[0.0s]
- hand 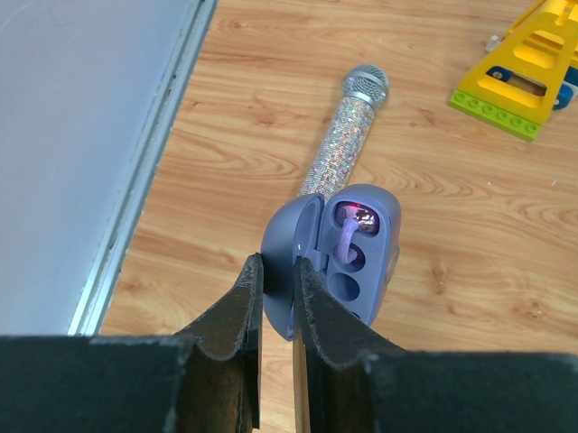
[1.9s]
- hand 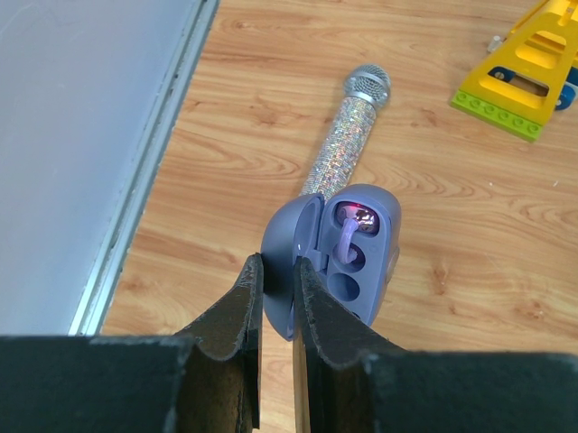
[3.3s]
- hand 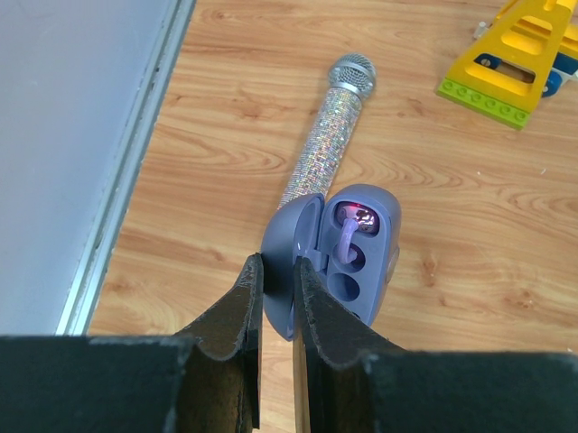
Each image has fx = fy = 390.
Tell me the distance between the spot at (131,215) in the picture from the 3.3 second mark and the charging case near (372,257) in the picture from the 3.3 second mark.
34.6 cm or so.
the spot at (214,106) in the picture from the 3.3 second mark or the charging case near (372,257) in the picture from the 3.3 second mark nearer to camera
The charging case near (372,257) in the picture from the 3.3 second mark, by the look of it.
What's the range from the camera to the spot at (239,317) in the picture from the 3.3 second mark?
Around 8.7 cm.
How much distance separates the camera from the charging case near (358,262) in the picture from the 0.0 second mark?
14.9 cm, roughly.
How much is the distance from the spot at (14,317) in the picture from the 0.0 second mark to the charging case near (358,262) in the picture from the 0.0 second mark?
Approximately 37.0 cm.
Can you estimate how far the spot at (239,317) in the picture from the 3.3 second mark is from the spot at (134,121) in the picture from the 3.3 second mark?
The distance is about 44.5 cm.
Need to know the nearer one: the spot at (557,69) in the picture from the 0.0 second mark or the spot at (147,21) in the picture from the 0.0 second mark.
Going with the spot at (557,69) in the picture from the 0.0 second mark.
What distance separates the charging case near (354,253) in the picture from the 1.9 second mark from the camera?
14.7 cm or so.
